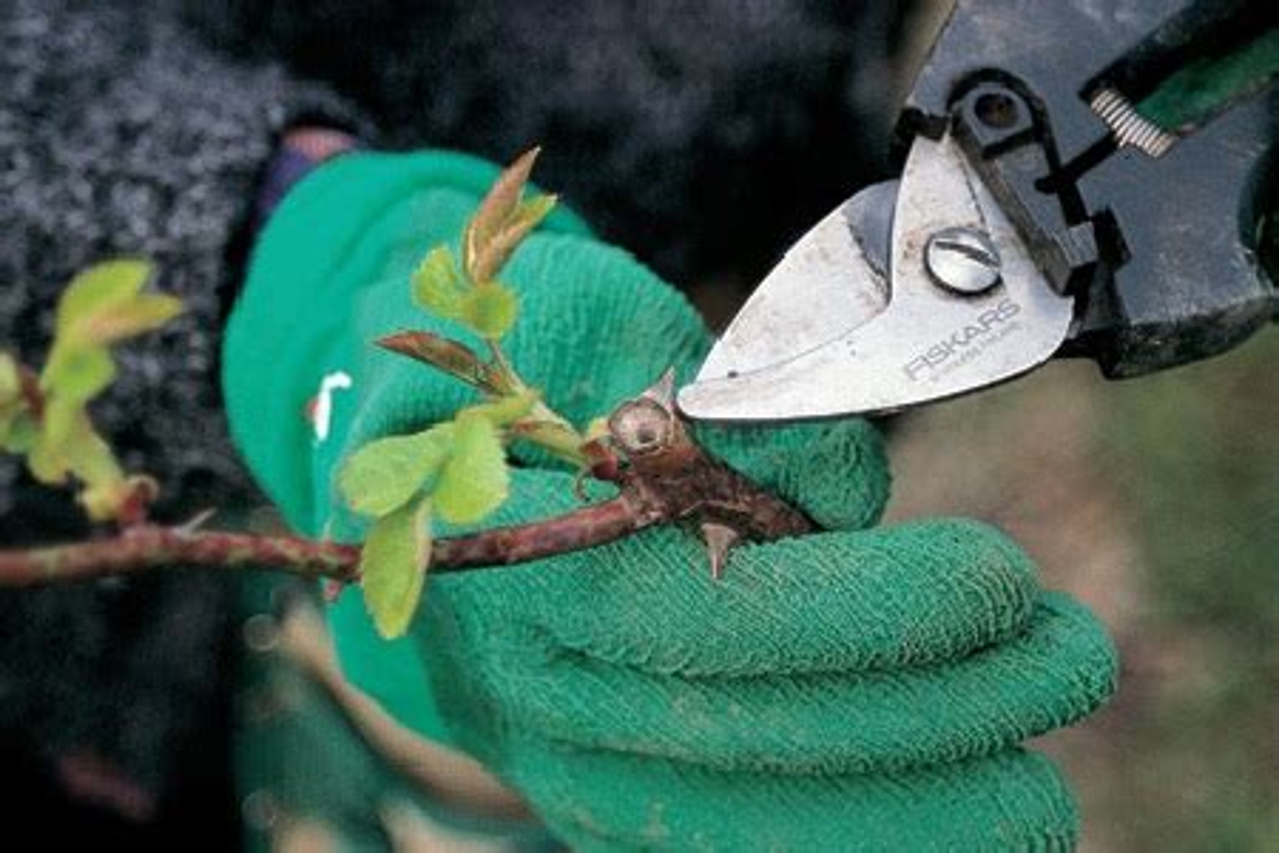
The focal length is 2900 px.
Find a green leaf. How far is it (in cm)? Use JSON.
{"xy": [396, 567], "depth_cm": 40.7}
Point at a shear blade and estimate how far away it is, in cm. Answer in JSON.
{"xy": [902, 331], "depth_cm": 47.1}
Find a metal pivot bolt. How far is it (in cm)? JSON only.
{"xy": [962, 260], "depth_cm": 47.8}
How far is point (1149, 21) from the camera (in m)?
0.503
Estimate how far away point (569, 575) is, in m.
0.481
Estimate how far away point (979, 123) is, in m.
0.492
